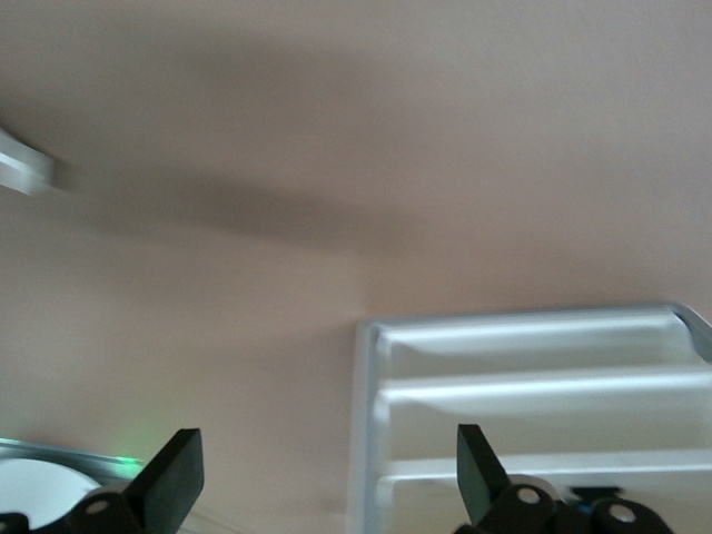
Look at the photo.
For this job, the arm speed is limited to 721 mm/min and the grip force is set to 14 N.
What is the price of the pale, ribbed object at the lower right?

The price of that object cannot be determined from the photograph.

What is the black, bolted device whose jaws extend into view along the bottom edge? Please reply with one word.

Gripper

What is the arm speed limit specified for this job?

721 mm/min

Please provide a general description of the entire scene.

A plain, beige-pink surface fills most of the view, with soft shadows falling across its upper left. A pale, ribbed object with a rounded rim occupies the lower right, while a small white item is cut off at the left edge and a round white shape appears at the lower left. Black gripper parts extend into view from the bottom.

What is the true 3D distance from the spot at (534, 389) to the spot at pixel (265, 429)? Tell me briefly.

My estimate is 0.301 meters.

